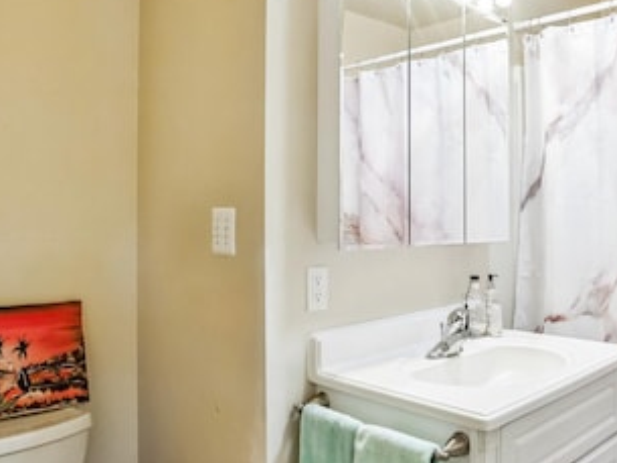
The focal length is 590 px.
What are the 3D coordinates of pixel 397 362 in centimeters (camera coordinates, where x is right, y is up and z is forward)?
(26, -37, 166)

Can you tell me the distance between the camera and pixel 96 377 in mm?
2016

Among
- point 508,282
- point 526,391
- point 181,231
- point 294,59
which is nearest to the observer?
point 526,391

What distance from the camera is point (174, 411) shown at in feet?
6.20

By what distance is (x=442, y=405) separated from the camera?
126cm

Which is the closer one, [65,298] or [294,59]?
[294,59]

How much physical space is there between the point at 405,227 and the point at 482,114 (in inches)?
22.1

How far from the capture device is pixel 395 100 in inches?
66.2

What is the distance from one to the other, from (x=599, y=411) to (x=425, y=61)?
44.9 inches

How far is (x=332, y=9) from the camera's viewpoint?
5.05 feet

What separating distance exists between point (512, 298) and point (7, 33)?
1.86m

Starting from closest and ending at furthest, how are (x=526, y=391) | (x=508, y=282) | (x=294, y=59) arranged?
(x=526, y=391) → (x=294, y=59) → (x=508, y=282)

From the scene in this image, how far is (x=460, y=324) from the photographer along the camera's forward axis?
1840 mm

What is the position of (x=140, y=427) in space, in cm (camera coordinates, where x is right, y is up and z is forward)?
(-52, -63, 207)

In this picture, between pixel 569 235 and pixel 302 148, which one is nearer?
pixel 302 148

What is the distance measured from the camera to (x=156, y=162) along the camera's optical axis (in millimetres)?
1958

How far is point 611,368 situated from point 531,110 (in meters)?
1.03

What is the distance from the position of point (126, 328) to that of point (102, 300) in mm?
123

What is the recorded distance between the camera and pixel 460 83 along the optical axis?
186 cm

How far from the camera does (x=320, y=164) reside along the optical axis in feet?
5.15

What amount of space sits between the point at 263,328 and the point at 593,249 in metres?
1.21

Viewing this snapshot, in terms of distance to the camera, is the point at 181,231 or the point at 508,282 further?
the point at 508,282

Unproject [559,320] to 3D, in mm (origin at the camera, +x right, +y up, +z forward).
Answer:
(923, -328, 2034)
